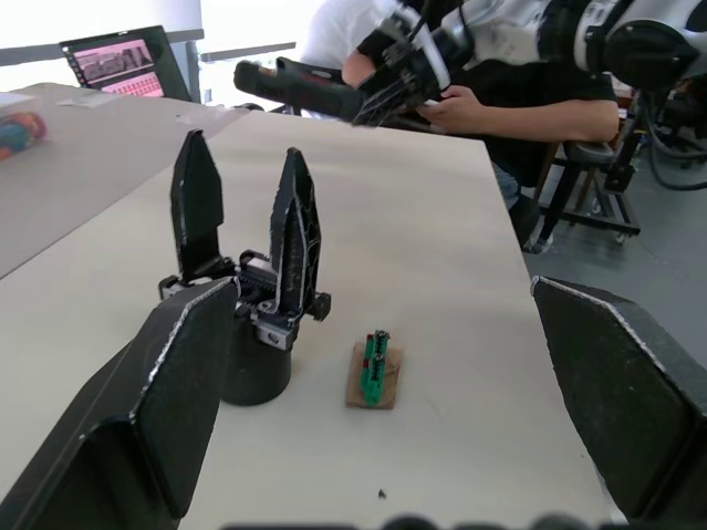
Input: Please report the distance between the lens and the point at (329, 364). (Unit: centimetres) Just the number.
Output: 27.4
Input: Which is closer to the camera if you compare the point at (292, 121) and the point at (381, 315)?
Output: point at (381, 315)
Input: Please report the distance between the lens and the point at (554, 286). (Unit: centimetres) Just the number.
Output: 9.3
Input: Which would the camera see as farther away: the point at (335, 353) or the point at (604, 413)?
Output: point at (335, 353)
